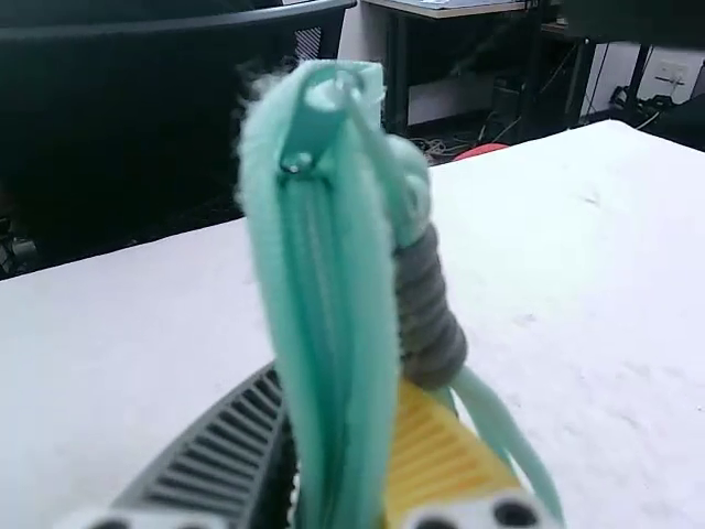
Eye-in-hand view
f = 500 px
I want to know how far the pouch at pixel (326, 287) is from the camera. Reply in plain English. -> About 0.122 metres from the camera.
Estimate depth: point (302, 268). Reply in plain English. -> It's 0.123 metres away.
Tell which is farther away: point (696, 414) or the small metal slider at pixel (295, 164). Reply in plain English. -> Point (696, 414) is deeper.
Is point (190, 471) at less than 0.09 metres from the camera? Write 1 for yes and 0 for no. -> 0
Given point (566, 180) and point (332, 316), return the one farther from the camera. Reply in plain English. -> Point (566, 180) sits farther back.
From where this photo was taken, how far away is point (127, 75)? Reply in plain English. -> Depth: 0.534 metres.
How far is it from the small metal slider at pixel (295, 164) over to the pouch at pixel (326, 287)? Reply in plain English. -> My estimate is 0.031 metres.
